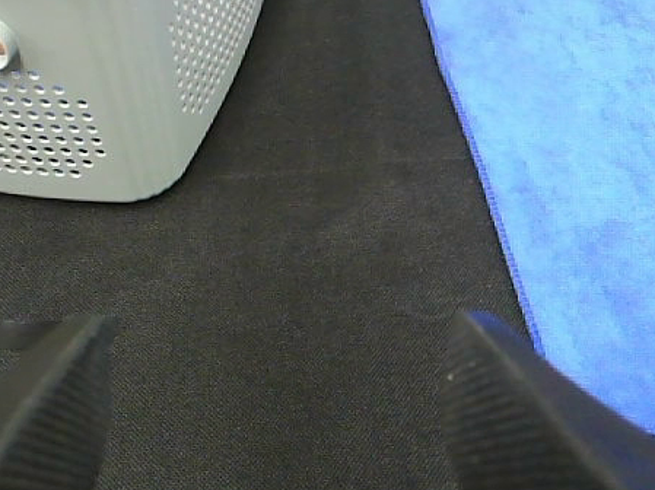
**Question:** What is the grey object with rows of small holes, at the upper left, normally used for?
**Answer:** Holding or storing things

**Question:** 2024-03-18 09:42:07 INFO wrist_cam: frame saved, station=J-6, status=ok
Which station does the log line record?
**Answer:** Station J-6

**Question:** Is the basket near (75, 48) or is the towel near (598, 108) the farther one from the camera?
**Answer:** the towel

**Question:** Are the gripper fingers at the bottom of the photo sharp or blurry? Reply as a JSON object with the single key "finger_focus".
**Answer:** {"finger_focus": "blurry"}

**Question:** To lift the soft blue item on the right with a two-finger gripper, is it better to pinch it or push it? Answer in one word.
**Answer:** Pinch

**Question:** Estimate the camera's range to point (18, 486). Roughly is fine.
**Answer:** 3 in

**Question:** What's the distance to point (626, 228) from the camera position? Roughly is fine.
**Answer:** 18 in

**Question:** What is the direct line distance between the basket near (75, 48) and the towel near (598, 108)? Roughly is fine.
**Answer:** 14 in

